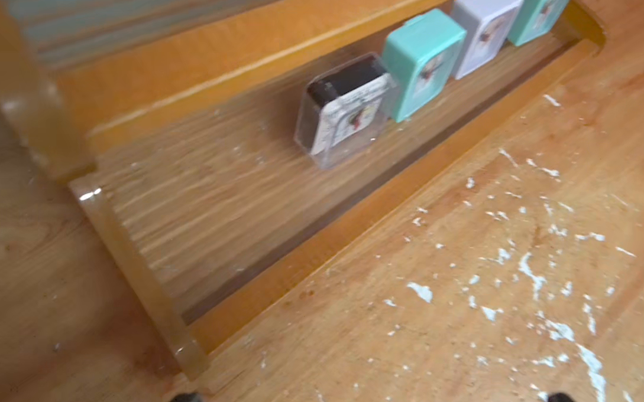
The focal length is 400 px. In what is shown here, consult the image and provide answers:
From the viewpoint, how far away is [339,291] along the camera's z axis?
26.0 cm

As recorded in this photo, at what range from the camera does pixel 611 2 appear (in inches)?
19.53

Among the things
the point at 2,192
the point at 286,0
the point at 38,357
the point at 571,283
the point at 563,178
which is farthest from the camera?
the point at 563,178

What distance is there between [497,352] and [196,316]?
0.194m

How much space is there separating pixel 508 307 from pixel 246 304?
0.185m

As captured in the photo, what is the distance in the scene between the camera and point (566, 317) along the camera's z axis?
0.283 meters

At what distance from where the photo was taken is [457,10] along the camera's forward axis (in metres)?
0.298

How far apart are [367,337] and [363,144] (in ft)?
0.400

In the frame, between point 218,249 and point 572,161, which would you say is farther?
point 572,161

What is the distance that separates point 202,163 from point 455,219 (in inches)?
7.41

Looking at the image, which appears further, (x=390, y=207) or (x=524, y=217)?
(x=524, y=217)

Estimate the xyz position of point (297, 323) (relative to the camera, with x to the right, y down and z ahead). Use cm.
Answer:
(-1.3, 7.0, 24.8)

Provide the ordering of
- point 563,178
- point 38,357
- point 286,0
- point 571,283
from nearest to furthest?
point 286,0
point 38,357
point 571,283
point 563,178

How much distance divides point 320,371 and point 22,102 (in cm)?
19.7

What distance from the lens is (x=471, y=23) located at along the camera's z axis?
29.3 cm

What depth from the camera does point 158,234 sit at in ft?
0.828

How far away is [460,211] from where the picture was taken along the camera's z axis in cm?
30.4

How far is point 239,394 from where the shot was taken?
0.744 ft

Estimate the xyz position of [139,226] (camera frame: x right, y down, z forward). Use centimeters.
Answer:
(-10.7, 1.4, 25.3)

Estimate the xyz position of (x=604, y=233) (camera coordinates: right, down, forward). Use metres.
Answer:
(0.249, 0.027, 0.324)

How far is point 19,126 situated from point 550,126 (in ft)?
1.320

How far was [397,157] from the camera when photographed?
1.009 feet

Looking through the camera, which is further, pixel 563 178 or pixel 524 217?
pixel 563 178
